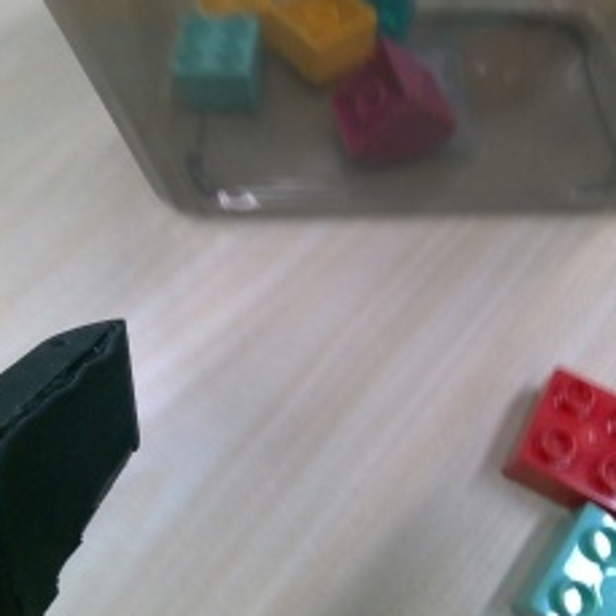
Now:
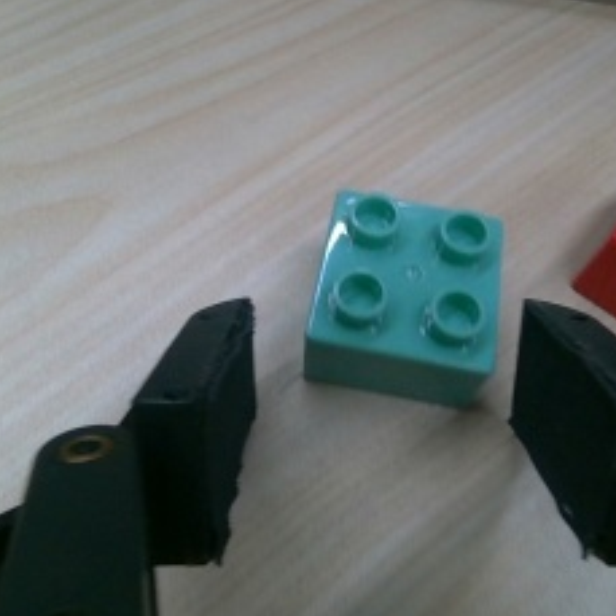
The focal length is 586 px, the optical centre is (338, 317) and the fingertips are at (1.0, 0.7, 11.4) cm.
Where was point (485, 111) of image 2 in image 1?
[420, 331]
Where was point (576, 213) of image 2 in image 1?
[498, 408]
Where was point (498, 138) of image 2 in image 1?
[433, 354]
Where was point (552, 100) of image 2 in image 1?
[469, 308]
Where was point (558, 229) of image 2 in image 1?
[486, 426]
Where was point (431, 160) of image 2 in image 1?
[387, 385]
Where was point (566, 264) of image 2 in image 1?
[495, 455]
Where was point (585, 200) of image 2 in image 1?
[502, 395]
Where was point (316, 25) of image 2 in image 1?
[281, 278]
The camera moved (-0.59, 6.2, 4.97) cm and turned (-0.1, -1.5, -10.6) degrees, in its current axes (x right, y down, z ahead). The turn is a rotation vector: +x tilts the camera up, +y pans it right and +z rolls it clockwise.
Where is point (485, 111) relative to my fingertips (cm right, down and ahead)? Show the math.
Match in image 1: (420, 331)
Lens distortion: small
With the camera's turn undone = (420, 331) rotated by (0.1, 1.5, 10.6) degrees = (432, 346)
Disparity in y = 346 − 111 = 235 px
Pixels from centre = 346 − 317 = 29 px
Depth = (focal length × move down − pixels from centre × move ahead) / disparity = (586 × 6.2 − 29 × 4.97) / 235 = (3633.2 − 144.13) / 235 = 3489.07 / 235 = 14.8 cm
Right of the camera = (x − centre x) × depth / focal length = (485 − 338) × 14.8 / 586 = 3.7 cm
Down from the camera = (y − centre y) × depth / focal length = (111 − 317) × 14.8 / 586 = -5.2 cm
From the fingertips = (right, down, depth) − fingertips = (3.7, -5.2, 14.8) − (1.0, 0.7, 11.4) = (2.7, -5.9, 3.4) cm
If I closed now, would that point be between the fingertips? no
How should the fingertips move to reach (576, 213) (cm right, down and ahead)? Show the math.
Match in image 1: (498, 408)
Lens distortion: small
With the camera's turn undone = (498, 408) rotated by (0.1, 1.5, 10.6) degrees = (495, 437)
Disparity in y = 437 − 213 = 224 px
Pixels from centre = 437 − 317 = 120 px
Depth = (focal length × move down − pixels from centre × move ahead) / disparity = (586 × 6.2 − 120 × 4.97) / 224 = (3633.2 − 596.4) / 224 = 3036.8 / 224 = 13.6 cm
Right of the camera = (x − centre x) × depth / focal length = (576 − 338) × 13.6 / 586 = 5.5 cm
Down from the camera = (y − centre y) × depth / focal length = (213 − 317) × 13.6 / 586 = -2.4 cm
From the fingertips = (right, down, depth) − fingertips = (5.5, -2.4, 13.6) − (1.0, 0.7, 11.4) = (4.5, -3.1, 2.2) cm
If I closed now, would that point be between the fingertips? no
